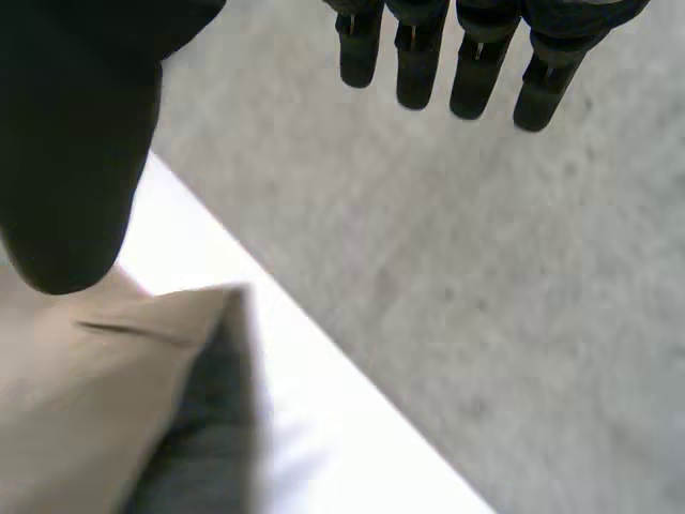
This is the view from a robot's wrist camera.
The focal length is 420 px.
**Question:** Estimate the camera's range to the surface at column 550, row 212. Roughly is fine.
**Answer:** 0.49 m

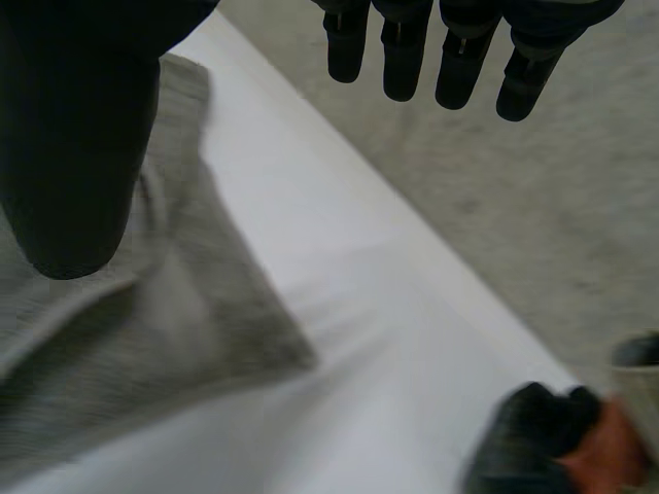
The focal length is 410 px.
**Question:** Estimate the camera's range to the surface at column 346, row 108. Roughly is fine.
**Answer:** 0.77 m

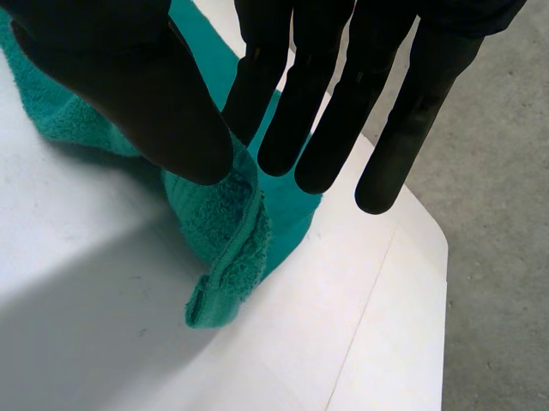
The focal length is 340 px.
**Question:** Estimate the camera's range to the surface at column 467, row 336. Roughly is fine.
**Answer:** 0.74 m

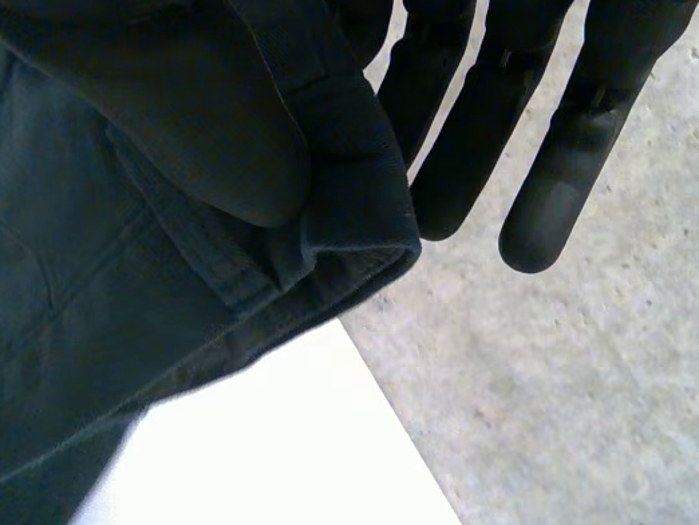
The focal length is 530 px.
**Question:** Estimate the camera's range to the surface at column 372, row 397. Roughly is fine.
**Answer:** 0.73 m

